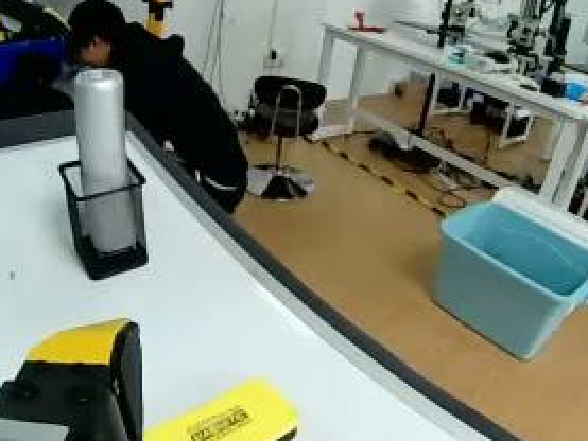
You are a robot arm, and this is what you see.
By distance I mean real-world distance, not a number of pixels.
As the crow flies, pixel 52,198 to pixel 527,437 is 129.0 cm.
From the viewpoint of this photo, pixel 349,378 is 36.8 cm away.
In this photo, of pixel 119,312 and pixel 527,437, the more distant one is pixel 527,437.
